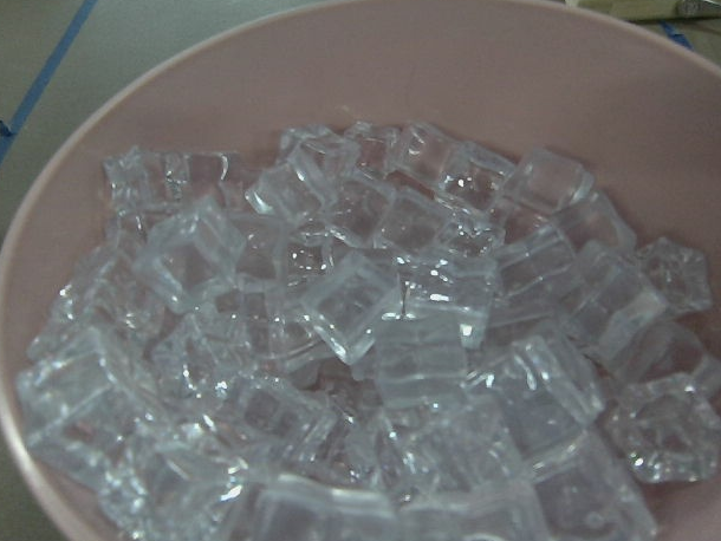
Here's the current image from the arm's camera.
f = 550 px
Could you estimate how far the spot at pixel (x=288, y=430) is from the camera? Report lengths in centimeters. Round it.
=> 15 centimeters
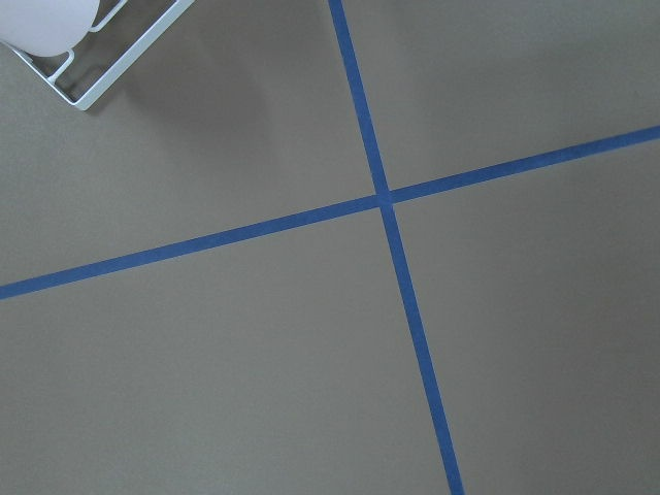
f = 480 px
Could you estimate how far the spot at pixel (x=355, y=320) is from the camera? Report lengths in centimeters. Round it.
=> 36 centimeters
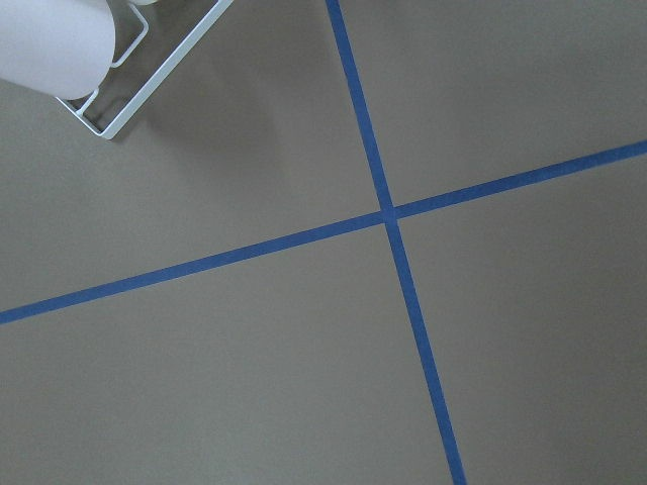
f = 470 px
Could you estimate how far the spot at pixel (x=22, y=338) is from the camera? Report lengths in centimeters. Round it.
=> 39 centimeters
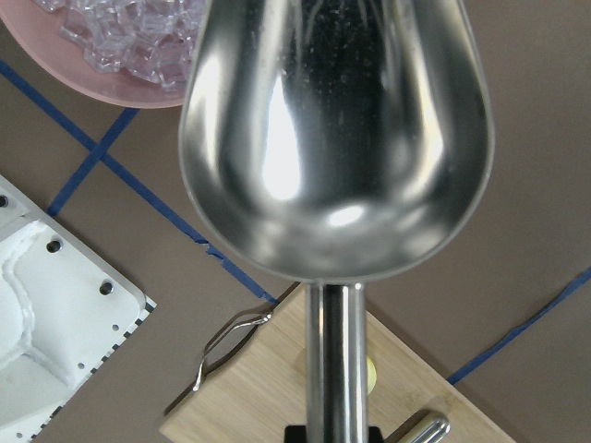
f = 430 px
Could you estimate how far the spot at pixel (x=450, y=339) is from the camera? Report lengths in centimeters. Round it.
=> 41 centimeters
